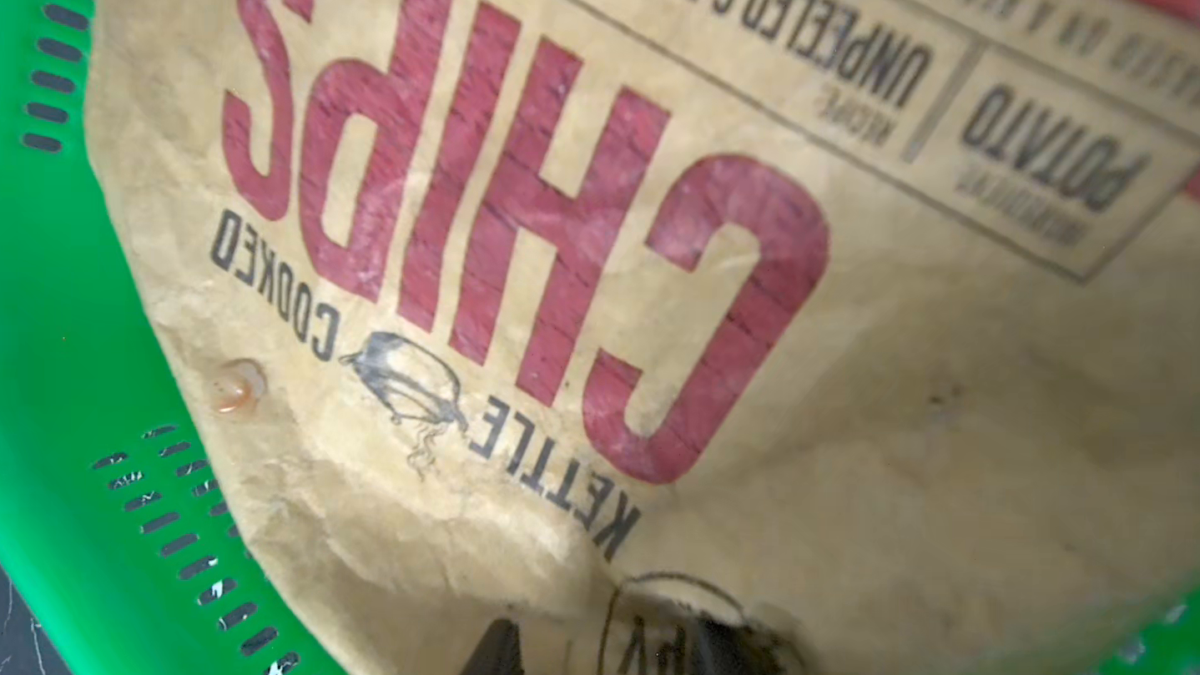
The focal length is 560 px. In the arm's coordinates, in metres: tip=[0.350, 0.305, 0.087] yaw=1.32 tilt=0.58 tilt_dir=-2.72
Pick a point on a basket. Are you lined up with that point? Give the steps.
Basket: at (200, 664)
Spot straight below the gripper: (612, 645)
Offset right in the picture: about -0.085 m
Offset up in the picture: about -0.016 m
Picture right, in the arm's axes = (cos(yaw), sin(yaw)) = (cos(1.32), sin(1.32)) = (0.248, 0.969)
Picture up, in the arm's axes = (-sin(yaw), cos(yaw)) = (-0.969, 0.248)
Move = offset right * picture right + offset up * picture up = -0.085 * (0.248, 0.969) + (-0.016) * (-0.969, 0.248) = (-0.006, -0.086) m
Goal = tip + move = (0.350, 0.305) + (-0.006, -0.086) = (0.344, 0.219) m
Distance to move = sqrt((-0.006)^2 + (-0.086)^2) = 0.086 m
Lined up (within 0.02 m)? 0.086 >= 0.02, so no
